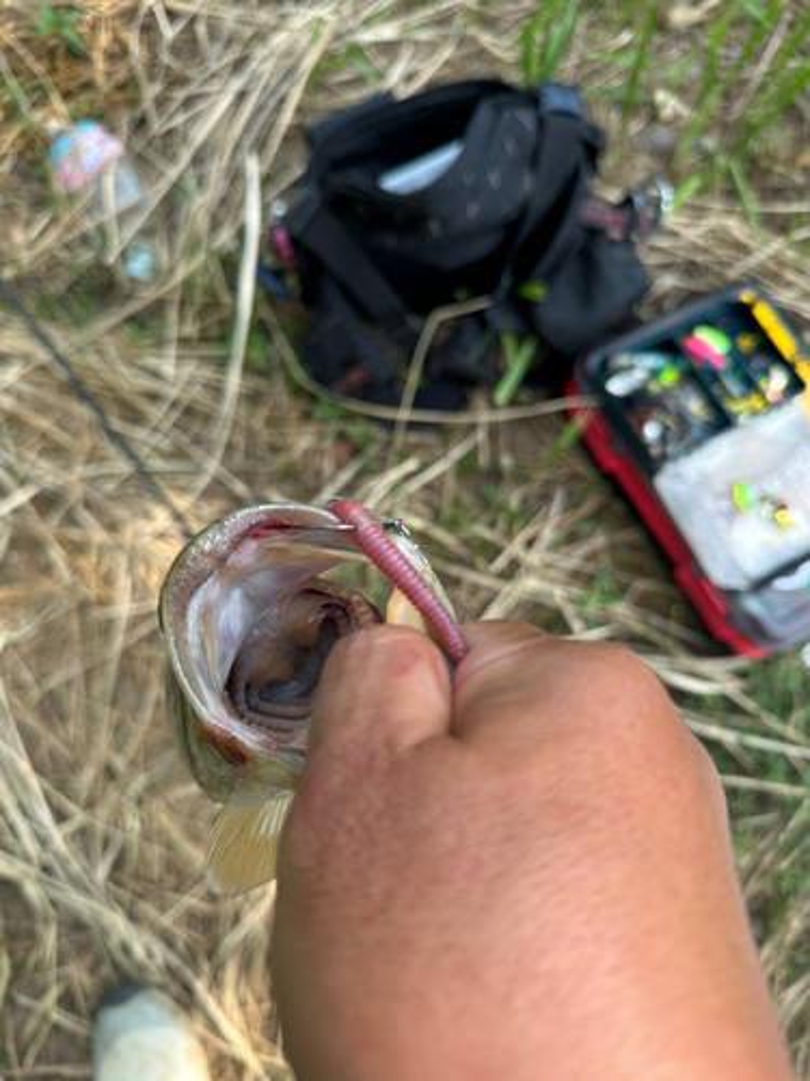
Query: How far does the black fishing backpack lie from the point of view of this shot? Give it in centimeters.
Result: ~73.5 cm
Query: How far does the spot at pixel (493,407) lie from the point of view of this shot? Give it in centimeters.
Result: ~84.3 cm
Query: How far does the spot at pixel (141,770) lie from the point of view of this shot? Give it in centimeters.
Result: ~77.1 cm
Query: How far does the spot at pixel (763,494) lie from the point of view of this shot? Give it in centimeters.
Result: ~78.0 cm
Query: How far does the spot at pixel (471,351) lie from the point of view of this shot? Give it in centimeters.
Result: ~80.7 cm
Query: Not the pixel distance, the real one: how far is the spot at pixel (141,770) from the black fishing backpack @ (459,236)? Give it in centimeters.
Result: ~45.5 cm
Query: How far are the spot at pixel (763,494) and the spot at pixel (471,351) from each other? Give it in centimeters.
Result: ~24.7 cm
